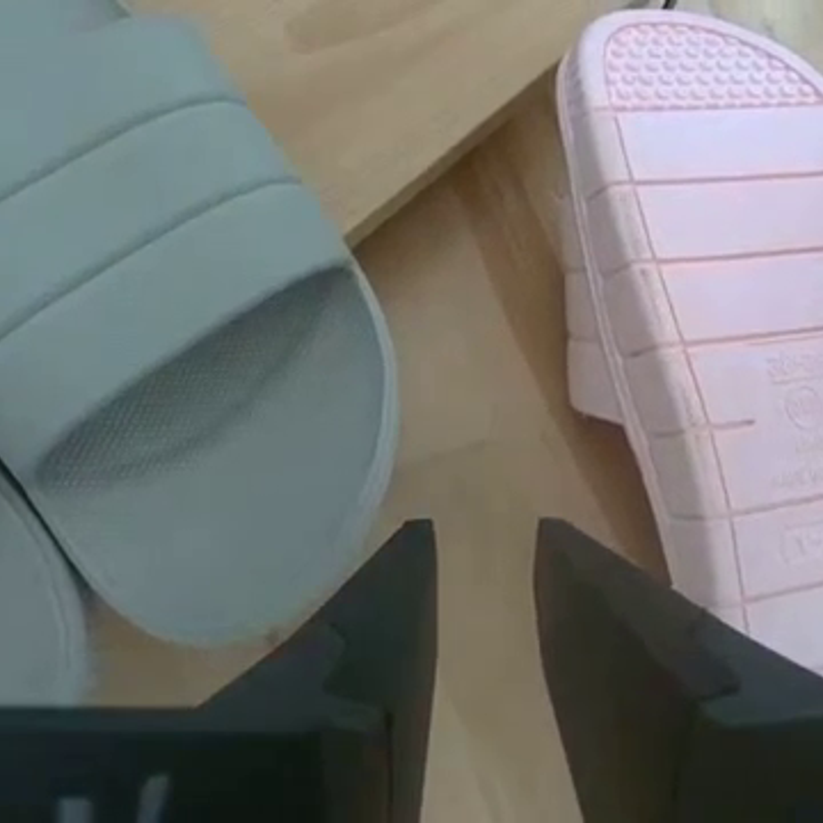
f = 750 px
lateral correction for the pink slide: right
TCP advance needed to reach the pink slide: 126 mm
